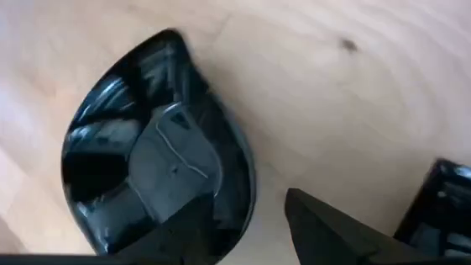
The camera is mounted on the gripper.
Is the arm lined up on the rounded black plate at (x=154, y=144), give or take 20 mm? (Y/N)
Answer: N
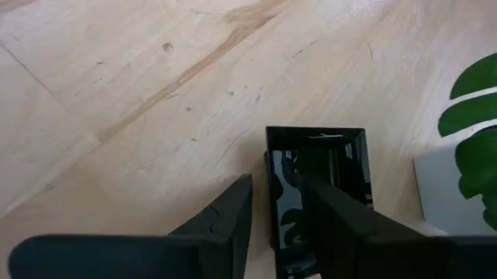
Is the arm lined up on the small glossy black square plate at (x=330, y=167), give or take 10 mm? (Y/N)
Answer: N
